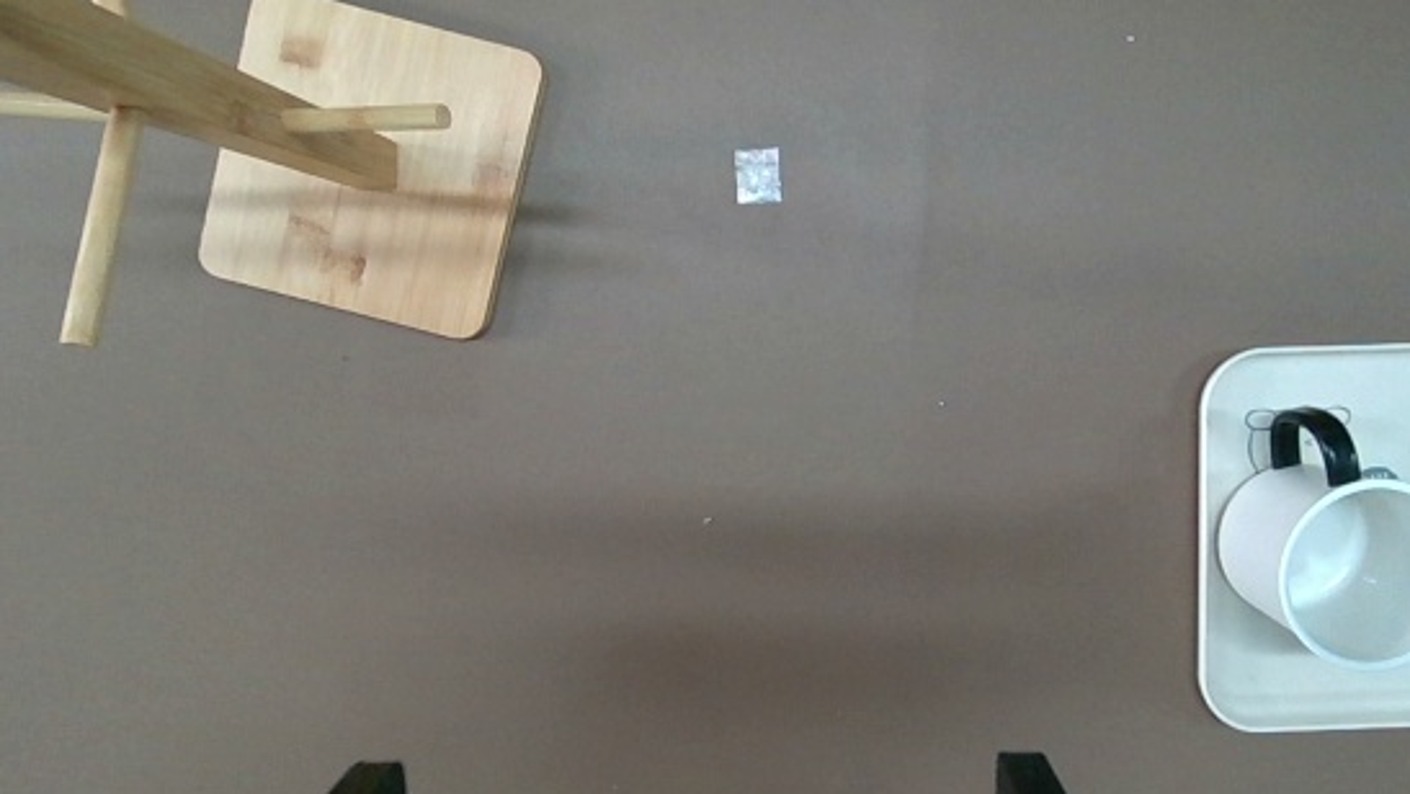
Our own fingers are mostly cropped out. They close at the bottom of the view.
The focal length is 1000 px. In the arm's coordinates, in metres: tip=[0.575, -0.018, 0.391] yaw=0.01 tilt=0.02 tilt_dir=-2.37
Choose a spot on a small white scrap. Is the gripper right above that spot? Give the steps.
Small white scrap: at (753, 166)
Where the gripper would land: (762, 443)
Offset right in the picture ≈ -0.001 m
Offset up in the picture ≈ 0.153 m
Picture right, in the arm's axes = (cos(yaw), sin(yaw)) = (cos(0.01), sin(0.01)) = (1.000, 0.010)
Picture up, in the arm's axes = (-sin(yaw), cos(yaw)) = (-0.010, 1.000)
Move = offset right × picture right + offset up × picture up = -0.001 × (1.000, 0.010) + 0.153 × (-0.010, 1.000) = (-0.003, 0.153) m
Goal = tip + move = (0.575, -0.018) + (-0.003, 0.153) = (0.572, 0.135) m
Distance to move = √((-0.003)² + 0.153²) = 0.153 m
Lined up (within 0.02 m)? 0.153 ≥ 0.02, so no
